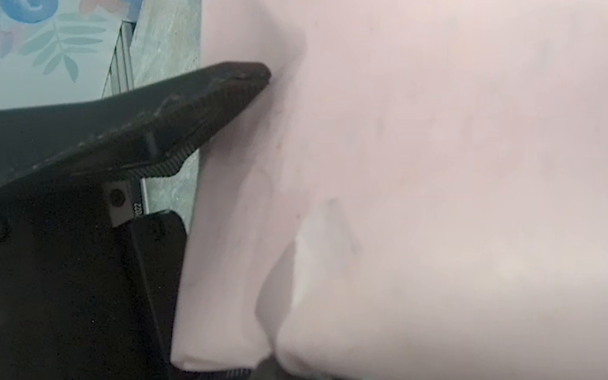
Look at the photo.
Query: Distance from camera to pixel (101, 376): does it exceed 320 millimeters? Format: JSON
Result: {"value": false}
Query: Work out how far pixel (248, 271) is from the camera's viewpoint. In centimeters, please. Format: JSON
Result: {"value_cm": 11}
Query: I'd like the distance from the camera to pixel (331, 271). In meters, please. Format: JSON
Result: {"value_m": 0.09}
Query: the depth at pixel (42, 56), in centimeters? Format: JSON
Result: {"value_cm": 69}
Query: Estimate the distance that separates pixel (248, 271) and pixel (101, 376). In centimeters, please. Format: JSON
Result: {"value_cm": 7}
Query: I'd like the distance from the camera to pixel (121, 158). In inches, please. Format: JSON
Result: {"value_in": 6}
